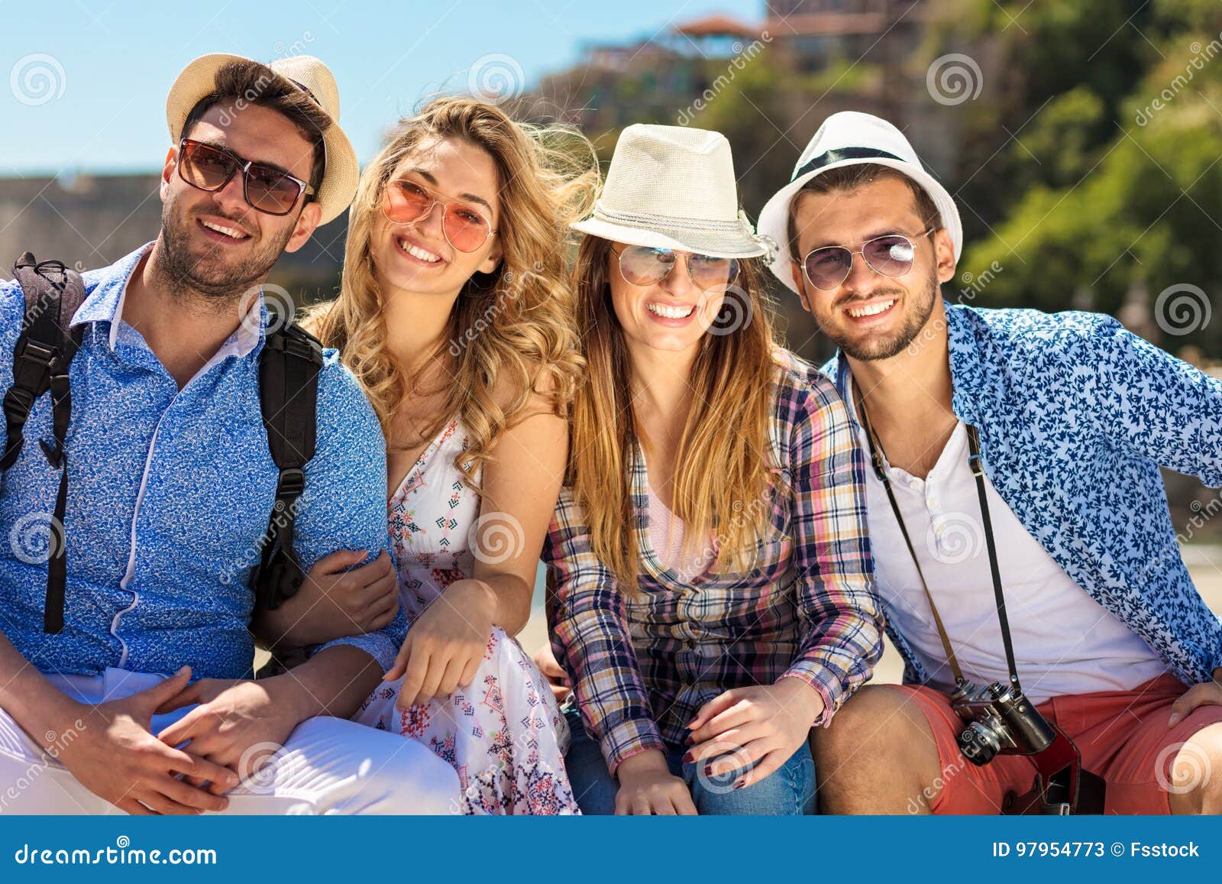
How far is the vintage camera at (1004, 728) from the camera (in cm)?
316.0
